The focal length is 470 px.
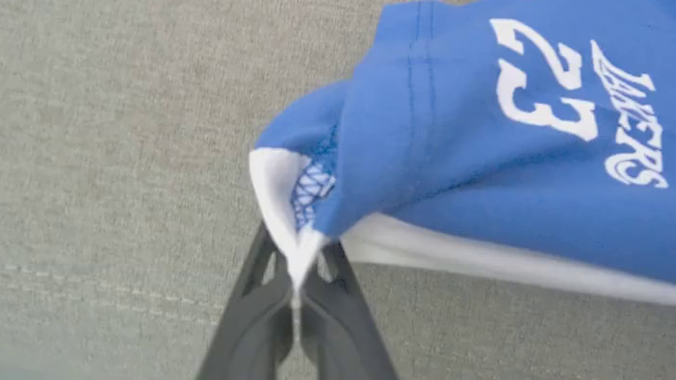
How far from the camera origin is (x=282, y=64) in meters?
0.201

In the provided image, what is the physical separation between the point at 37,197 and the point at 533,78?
7.39 inches

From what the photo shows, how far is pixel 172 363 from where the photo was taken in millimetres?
178

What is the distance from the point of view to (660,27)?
0.210 meters

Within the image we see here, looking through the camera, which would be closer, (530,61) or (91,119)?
(530,61)

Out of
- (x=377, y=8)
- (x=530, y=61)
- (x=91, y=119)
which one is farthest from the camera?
(x=377, y=8)

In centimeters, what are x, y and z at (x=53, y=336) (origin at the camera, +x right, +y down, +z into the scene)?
(-10.8, 5.6, 17.4)

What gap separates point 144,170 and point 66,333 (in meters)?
0.069

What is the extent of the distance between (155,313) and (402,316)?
3.77 inches

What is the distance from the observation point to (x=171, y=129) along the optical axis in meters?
0.192

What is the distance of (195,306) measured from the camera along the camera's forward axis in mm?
181

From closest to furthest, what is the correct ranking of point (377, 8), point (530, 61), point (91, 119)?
point (530, 61), point (91, 119), point (377, 8)

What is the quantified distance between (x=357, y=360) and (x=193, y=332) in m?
0.128

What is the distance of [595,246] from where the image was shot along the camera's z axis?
0.141 meters

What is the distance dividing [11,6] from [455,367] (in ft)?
0.796

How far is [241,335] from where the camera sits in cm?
7.3

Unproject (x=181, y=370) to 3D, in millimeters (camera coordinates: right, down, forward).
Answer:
(-60, 69, 178)

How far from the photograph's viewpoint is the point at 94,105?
191 mm

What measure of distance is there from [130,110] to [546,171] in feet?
0.521

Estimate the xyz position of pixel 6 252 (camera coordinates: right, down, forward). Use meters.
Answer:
(-0.128, 0.024, 0.175)

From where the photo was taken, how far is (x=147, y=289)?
0.592 feet
